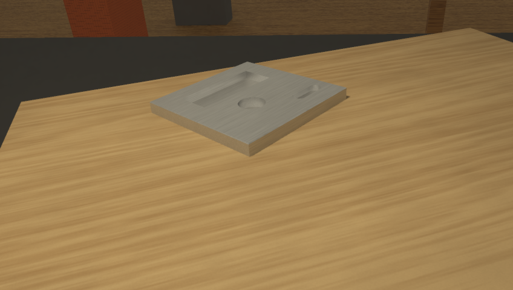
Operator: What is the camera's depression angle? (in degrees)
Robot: 30°
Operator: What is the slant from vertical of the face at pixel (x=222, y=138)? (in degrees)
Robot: 0°
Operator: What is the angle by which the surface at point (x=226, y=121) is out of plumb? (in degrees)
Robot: 90°
